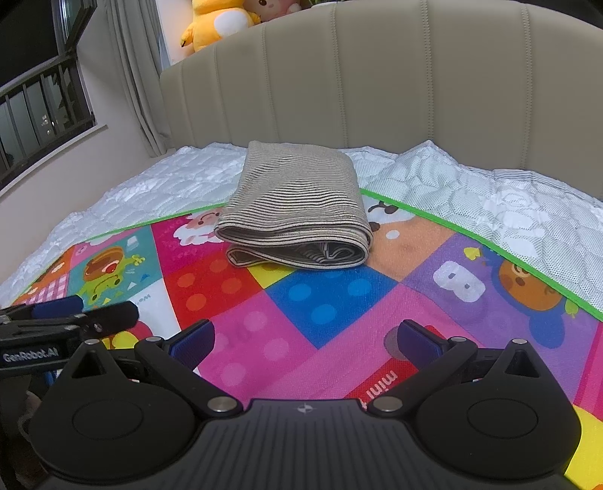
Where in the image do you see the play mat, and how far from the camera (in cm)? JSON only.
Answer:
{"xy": [302, 313], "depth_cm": 25.5}

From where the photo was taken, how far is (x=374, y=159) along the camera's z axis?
493 millimetres

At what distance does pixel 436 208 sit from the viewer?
335 mm

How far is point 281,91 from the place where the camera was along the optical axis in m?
0.566

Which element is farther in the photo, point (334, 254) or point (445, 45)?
point (445, 45)

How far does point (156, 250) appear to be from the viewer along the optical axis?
38.4 centimetres

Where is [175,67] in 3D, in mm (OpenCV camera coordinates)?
(-440, -638, 716)

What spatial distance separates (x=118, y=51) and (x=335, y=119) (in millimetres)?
1621

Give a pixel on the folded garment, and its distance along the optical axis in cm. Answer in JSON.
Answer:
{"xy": [298, 215], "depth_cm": 29.2}

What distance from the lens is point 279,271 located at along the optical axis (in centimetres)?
30.5

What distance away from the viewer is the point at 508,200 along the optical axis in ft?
1.080

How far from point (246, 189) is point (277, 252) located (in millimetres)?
88

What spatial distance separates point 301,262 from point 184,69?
0.805 meters

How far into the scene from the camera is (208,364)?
228 mm

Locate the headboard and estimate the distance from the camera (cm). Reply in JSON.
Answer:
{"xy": [377, 83], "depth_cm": 44.4}

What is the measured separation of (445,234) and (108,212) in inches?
28.67

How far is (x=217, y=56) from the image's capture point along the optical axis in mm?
596

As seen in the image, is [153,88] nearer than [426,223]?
No

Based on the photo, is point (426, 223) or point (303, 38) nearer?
point (426, 223)

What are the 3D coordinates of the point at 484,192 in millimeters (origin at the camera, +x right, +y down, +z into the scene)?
(264, -96, 349)
